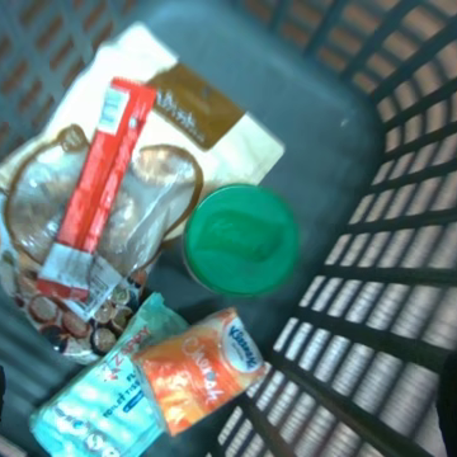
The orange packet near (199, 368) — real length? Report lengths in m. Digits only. 0.075
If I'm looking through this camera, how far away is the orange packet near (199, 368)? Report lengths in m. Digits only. 0.256
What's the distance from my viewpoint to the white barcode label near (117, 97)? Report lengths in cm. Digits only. 28.5
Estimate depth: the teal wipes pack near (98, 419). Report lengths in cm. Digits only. 27.5
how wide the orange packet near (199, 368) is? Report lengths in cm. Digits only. 5.0
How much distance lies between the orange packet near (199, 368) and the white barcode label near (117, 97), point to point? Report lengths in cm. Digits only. 19.0
